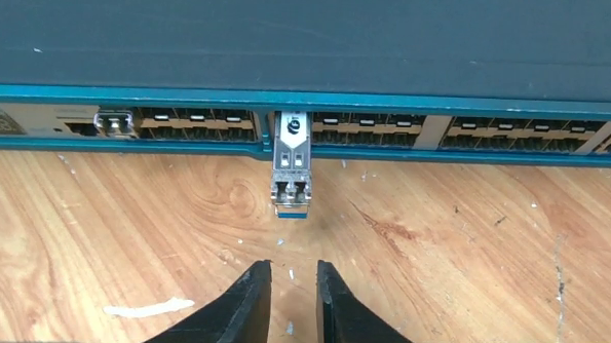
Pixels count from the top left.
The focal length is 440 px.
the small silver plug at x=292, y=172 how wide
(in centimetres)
1.3

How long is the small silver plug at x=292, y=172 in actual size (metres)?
0.039

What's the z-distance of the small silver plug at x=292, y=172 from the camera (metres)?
0.154

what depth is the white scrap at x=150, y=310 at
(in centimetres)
16.9

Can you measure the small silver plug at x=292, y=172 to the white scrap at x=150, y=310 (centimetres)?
7.7

